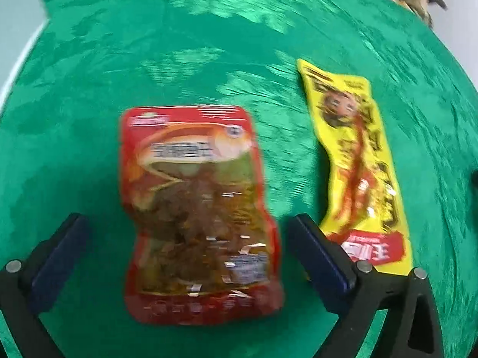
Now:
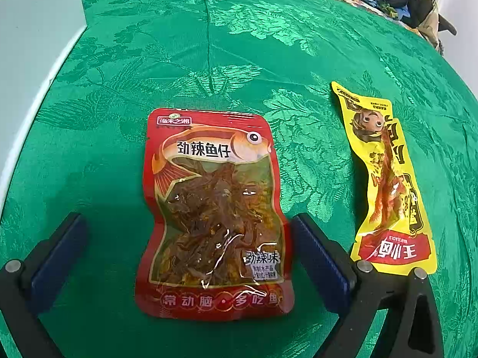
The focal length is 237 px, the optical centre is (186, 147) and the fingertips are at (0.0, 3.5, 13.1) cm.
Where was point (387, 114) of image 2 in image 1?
[364, 93]
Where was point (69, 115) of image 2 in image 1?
[26, 119]
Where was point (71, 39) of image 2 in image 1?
[30, 38]
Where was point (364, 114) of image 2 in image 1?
[333, 96]
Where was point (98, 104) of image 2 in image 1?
[52, 106]
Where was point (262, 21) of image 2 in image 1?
out of view
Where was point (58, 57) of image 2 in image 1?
[17, 59]
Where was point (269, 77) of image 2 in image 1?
[227, 59]
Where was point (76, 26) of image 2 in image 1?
[34, 24]
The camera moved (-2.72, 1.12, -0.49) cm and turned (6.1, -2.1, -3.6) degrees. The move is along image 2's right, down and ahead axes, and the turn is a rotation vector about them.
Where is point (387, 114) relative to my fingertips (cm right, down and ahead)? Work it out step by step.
In image 1: (364, 93)
Lens distortion: too large to triangulate
Depth ≈ 14.6 cm
Right of the camera ≈ 17.1 cm
Down from the camera ≈ -2.9 cm
From the fingertips = (right, down, depth) - fingertips = (17.1, -2.9, 14.6) - (0.0, 3.5, 13.1) = (17.1, -6.4, 1.5) cm
Between the fingers? no
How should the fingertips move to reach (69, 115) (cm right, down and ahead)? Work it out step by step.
In image 1: (26, 119)
Lens distortion: too large to triangulate
Depth ≈ 15.9 cm
Right of the camera ≈ -8.7 cm
Down from the camera ≈ -2.4 cm
From the fingertips = (right, down, depth) - fingertips = (-8.7, -2.4, 15.9) - (0.0, 3.5, 13.1) = (-8.7, -5.9, 2.8) cm
Between the fingers? no
